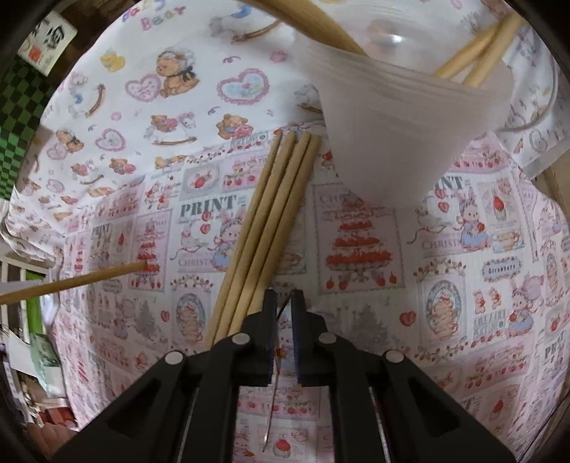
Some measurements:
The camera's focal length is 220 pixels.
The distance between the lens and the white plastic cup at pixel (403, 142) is 64mm.
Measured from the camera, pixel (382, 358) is 67mm away.
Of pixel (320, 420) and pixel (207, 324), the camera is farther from pixel (207, 324).
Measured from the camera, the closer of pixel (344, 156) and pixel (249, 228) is pixel (344, 156).
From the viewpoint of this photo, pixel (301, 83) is 124mm away.
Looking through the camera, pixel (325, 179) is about 146mm away.
